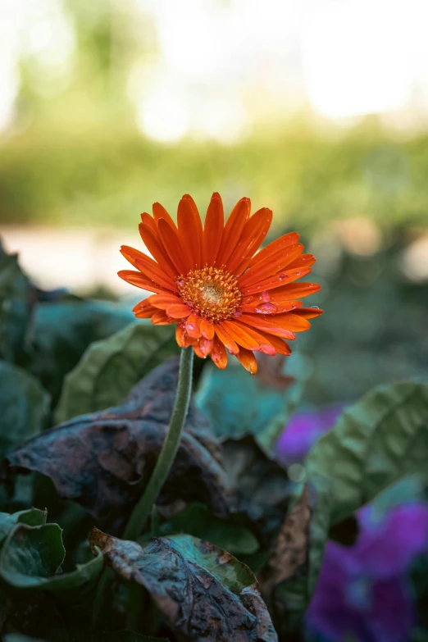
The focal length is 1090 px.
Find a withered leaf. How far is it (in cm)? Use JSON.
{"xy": [289, 546], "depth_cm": 47.5}
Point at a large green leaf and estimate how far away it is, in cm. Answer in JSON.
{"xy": [115, 368], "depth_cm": 52.7}
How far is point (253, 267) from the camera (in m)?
0.420
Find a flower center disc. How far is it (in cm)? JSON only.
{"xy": [211, 293], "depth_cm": 40.9}
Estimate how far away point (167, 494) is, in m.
0.471
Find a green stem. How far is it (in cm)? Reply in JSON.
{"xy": [166, 449], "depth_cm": 41.2}
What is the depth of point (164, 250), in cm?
40.2
